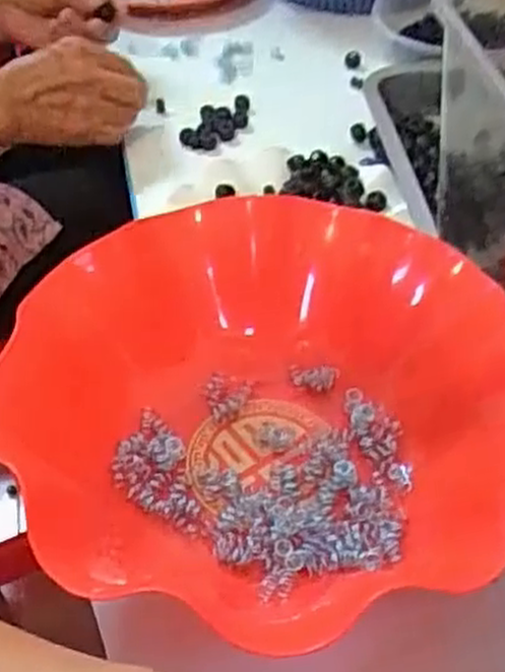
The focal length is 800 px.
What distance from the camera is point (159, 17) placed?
900 mm

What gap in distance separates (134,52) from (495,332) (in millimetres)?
605

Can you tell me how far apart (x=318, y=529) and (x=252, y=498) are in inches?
1.33

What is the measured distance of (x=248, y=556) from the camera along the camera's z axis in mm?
340

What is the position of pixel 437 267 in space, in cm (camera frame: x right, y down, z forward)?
(8.6, -3.1, 38.6)

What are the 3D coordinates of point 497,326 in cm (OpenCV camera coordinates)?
(10.6, -0.3, 35.6)

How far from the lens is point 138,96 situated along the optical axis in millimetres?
710

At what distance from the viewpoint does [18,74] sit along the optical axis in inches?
25.70

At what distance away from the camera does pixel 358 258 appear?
41.2 centimetres

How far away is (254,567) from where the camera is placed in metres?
0.34

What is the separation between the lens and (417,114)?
67.3cm

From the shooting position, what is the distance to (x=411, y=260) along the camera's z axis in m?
0.40

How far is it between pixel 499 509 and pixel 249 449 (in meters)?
0.13

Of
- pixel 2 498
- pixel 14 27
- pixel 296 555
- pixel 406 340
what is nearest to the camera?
pixel 296 555

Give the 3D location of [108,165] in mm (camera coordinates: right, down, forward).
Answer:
(-131, -152, 742)

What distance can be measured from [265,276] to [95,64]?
0.34 meters

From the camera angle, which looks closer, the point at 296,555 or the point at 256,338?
the point at 296,555

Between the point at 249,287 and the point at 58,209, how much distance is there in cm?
43.6

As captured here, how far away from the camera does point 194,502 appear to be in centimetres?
35.9

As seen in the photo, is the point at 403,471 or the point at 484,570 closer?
the point at 484,570

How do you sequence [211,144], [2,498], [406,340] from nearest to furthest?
[406,340], [211,144], [2,498]

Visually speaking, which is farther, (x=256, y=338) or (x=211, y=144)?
(x=211, y=144)

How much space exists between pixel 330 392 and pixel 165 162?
1.226ft
